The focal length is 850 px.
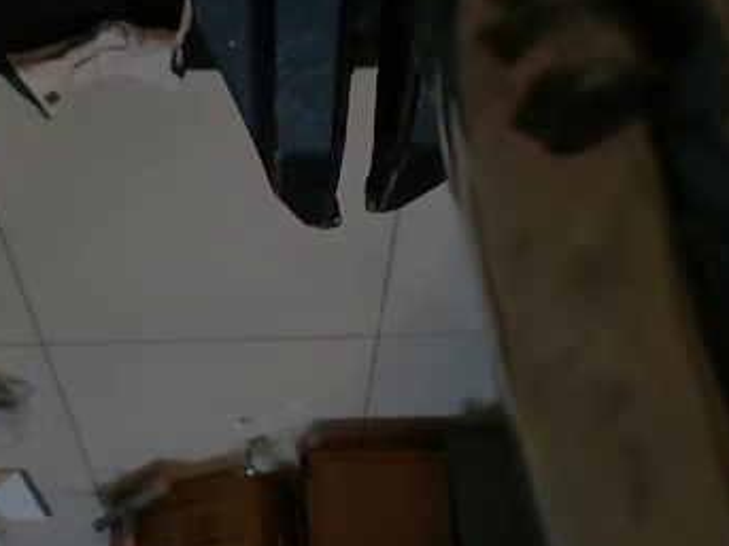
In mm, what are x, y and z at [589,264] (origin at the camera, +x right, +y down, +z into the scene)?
(13, 0, 52)

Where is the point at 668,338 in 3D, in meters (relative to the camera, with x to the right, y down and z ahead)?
(0.017, 0.004, 0.050)

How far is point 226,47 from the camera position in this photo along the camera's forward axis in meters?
0.07

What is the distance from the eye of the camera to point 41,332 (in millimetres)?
1198

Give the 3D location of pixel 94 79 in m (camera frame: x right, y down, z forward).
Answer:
(-0.272, -0.195, 0.831)

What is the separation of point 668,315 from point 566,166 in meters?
0.01

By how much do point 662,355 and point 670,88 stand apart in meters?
0.02

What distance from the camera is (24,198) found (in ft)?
3.25

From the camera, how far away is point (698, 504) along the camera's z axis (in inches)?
1.87

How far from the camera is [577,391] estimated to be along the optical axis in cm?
5.1

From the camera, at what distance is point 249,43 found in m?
0.07

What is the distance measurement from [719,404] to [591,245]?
0.01 metres

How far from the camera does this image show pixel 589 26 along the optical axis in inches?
2.25

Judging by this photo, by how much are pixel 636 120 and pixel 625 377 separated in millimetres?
16

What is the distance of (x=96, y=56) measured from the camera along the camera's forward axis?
2.677ft

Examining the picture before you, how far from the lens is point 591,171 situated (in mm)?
54
